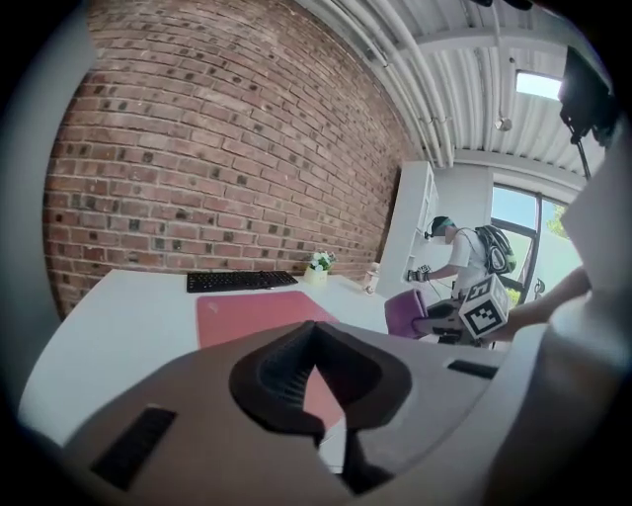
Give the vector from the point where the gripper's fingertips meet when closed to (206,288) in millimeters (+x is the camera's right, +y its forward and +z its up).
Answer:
(-358, 303, -69)

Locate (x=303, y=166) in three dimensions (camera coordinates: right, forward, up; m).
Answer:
(-0.056, 0.688, 0.423)

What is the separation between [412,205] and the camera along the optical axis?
48.04 inches

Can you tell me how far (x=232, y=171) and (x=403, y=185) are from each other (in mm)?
1480

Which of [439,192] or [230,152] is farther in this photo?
[439,192]

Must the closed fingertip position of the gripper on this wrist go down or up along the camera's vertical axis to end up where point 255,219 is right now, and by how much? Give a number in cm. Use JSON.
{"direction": "up", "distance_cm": 18.6}

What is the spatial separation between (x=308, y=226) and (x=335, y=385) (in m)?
0.78

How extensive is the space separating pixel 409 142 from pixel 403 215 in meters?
1.14

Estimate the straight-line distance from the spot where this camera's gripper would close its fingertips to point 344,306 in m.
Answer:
0.52

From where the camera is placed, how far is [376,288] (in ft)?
4.66

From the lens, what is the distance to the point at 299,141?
2.076 ft

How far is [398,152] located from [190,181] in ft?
5.92

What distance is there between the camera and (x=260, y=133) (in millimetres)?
511

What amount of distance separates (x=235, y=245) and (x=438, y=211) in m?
2.92

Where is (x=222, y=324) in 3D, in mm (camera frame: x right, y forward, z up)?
(-226, 309, -183)

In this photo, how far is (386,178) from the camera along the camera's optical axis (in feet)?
4.09

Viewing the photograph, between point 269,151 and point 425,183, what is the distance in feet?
4.48

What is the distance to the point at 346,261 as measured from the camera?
44.72 inches

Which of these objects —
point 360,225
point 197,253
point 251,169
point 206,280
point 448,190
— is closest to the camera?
point 206,280

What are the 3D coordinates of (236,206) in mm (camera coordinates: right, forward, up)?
(-317, 547, 180)

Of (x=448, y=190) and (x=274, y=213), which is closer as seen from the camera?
(x=274, y=213)

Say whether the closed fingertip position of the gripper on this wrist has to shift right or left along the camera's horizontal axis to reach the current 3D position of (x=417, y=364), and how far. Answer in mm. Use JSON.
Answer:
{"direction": "right", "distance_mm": 33}

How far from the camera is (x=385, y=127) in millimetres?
1064

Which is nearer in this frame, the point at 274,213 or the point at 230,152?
the point at 230,152

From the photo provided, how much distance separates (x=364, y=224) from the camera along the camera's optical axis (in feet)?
3.87

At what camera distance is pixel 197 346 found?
0.22 meters

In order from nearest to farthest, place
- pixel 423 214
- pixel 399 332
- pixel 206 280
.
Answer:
pixel 399 332 → pixel 206 280 → pixel 423 214
